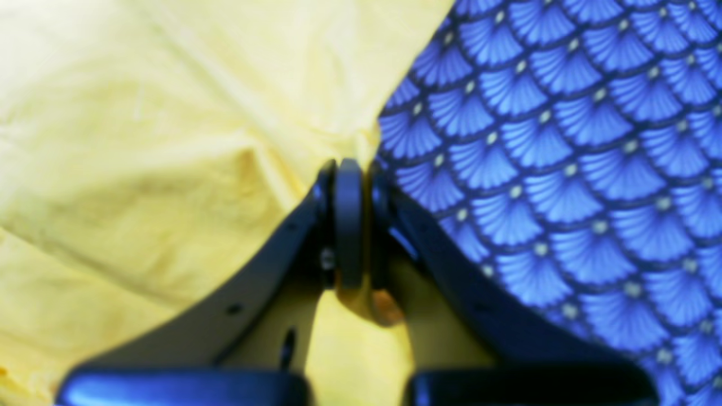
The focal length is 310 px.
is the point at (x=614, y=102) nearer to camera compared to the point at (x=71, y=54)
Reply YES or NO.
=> YES
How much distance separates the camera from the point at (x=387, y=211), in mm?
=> Roughly 91 mm from the viewpoint.
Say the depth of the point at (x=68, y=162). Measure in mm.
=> Somewhere near 156 mm.
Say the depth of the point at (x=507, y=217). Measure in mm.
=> Close to 143 mm.
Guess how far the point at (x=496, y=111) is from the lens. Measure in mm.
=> I'd estimate 149 mm.
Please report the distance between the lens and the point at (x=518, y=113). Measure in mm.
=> The camera is 148 mm from the point at (x=518, y=113).
